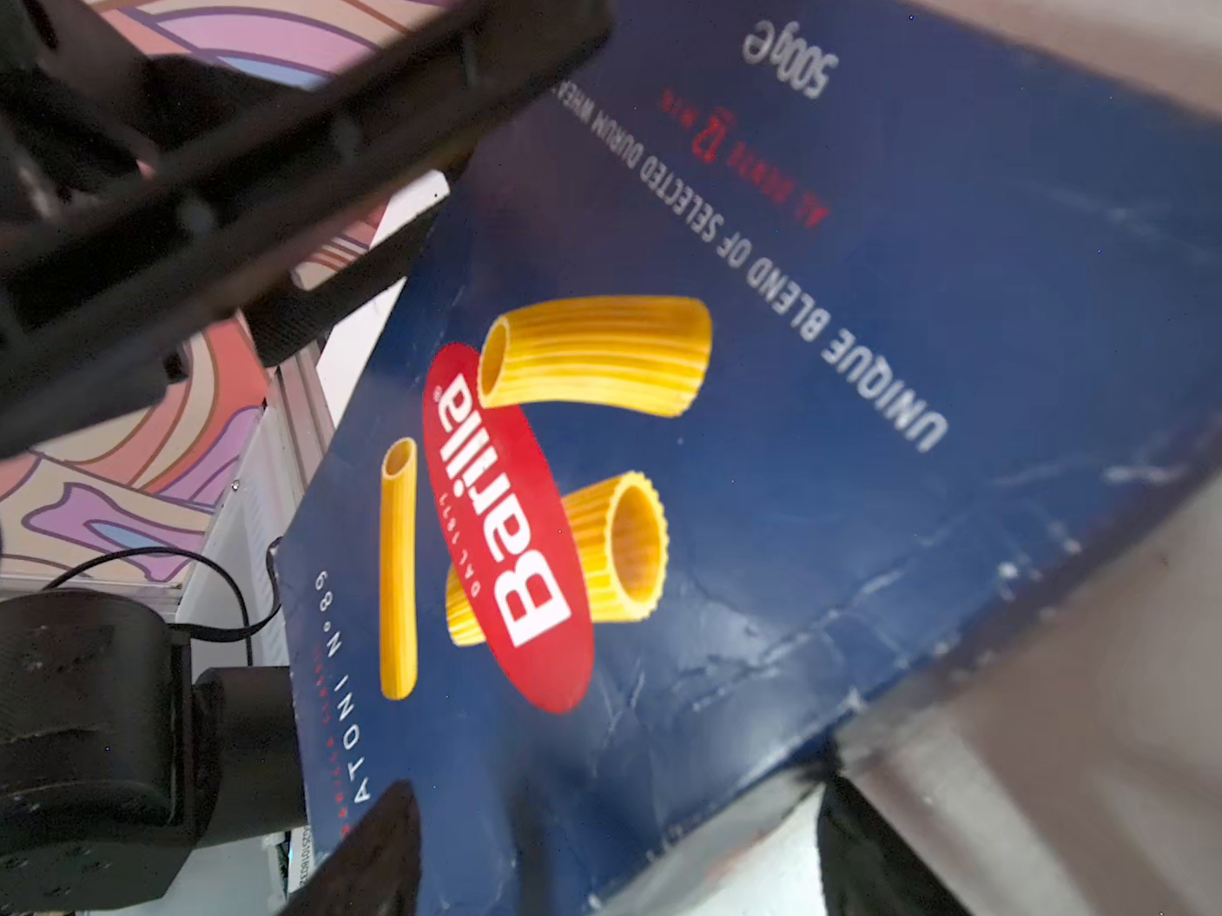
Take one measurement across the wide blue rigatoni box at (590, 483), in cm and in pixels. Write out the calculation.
True span: about 19.9 cm
Edges: (299, 724), (1088, 72)
Apparent span = sqrt((1088 - 299)^2 + (724 - 72)^2) = 1024 px
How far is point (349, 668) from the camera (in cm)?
15.2
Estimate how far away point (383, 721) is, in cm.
13.6
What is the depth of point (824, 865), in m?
0.091
